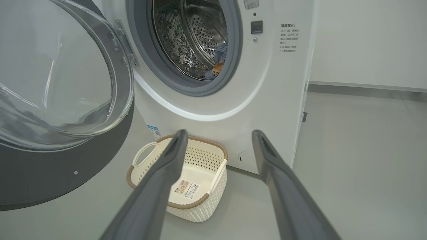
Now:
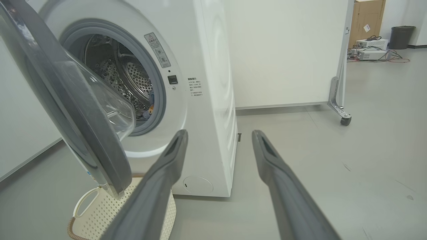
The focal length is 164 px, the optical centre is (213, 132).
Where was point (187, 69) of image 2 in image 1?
[284, 11]
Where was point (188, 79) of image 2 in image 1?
[282, 26]
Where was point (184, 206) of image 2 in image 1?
[236, 180]
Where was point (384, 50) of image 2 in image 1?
out of view
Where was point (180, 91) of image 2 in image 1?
[263, 44]
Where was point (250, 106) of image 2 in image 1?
[325, 81]
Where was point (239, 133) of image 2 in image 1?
[305, 112]
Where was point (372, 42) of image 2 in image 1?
out of view
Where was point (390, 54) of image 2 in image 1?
out of view
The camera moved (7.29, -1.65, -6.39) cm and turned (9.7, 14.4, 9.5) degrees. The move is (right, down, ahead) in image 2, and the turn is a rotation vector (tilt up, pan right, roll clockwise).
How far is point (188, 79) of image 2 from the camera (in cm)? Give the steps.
In image 1: (282, 26)
Lens distortion: small
Without the rotation = (282, 26) rotated by (-9.7, -14.4, -9.5) degrees = (220, 61)
Shift in x = 220 - 188 = 32 px
Pixels from centre = 220 - 213 = 7 px
Depth = (focal length · move right - pixels from centre · move ahead) / shift = (164 · 7.29 - 7 · (-6.39)) / 32 = (1195.56 - (-44.73)) / 32 = 1240.29 / 32 = 38.8 cm
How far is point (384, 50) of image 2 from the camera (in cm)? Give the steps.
In image 1: out of view, so can't triangulate
Estimated depth ≈ 187.8 cm
